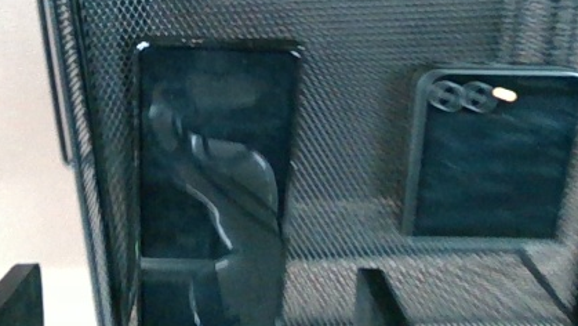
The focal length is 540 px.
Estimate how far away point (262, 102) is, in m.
0.227
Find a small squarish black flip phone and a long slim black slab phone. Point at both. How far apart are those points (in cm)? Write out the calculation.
Small squarish black flip phone: at (497, 152), depth ≈ 22.9 cm
Long slim black slab phone: at (215, 167), depth ≈ 23.6 cm
Gap in the image plane ≈ 12.2 cm
Depth gap = 23.6 − 22.9 = 0.7 cm
Total distance = √(gap in the image plane² + depth gap²) = √(12.2² + 0.7²) = 12.2 cm
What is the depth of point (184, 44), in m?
0.222
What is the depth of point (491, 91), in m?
0.221
